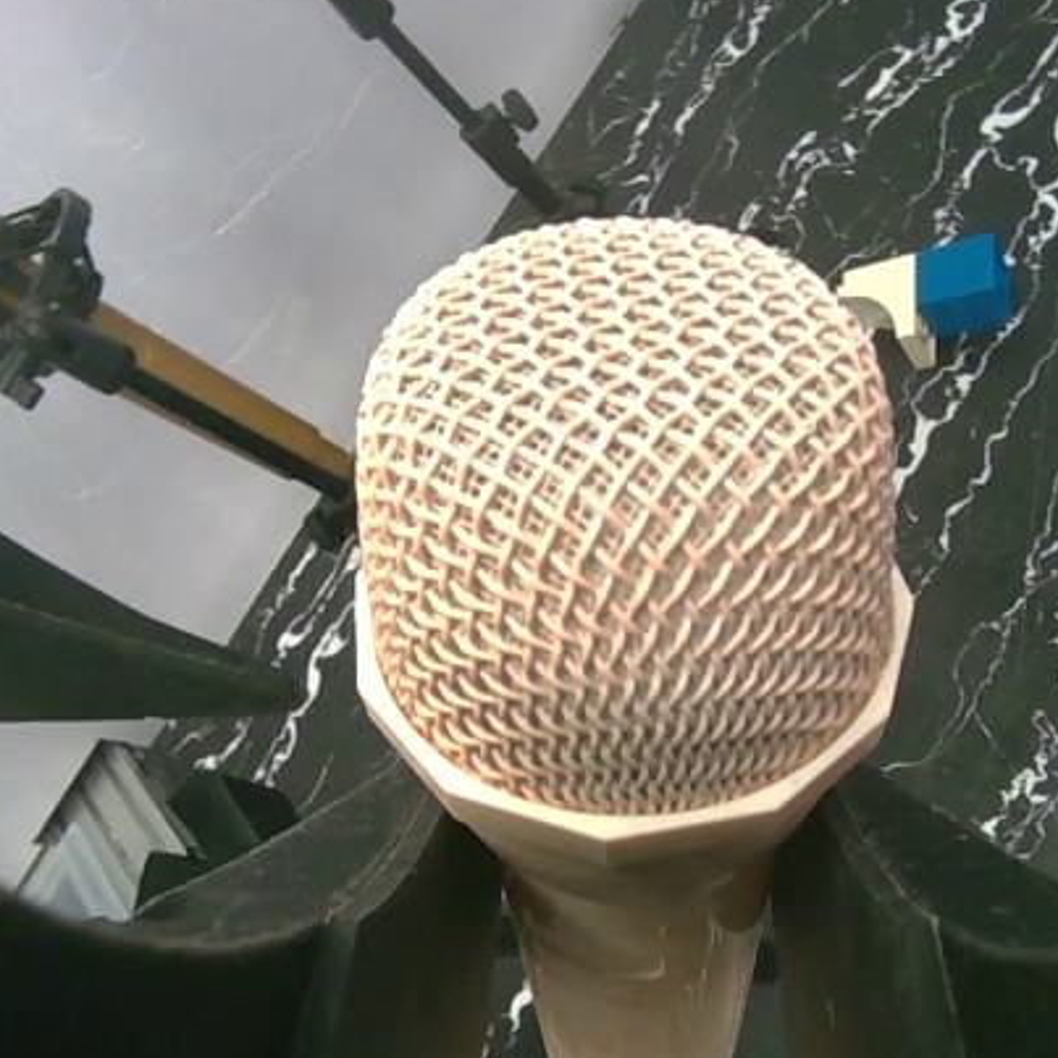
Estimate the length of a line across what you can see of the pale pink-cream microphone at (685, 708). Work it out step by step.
Physical size: about 4.4 cm
Edges: (368, 708), (888, 708)
Apparent size = 888 - 368 = 520 px
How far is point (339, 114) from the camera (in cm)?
69.8
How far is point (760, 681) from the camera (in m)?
0.076
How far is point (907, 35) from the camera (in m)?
0.609
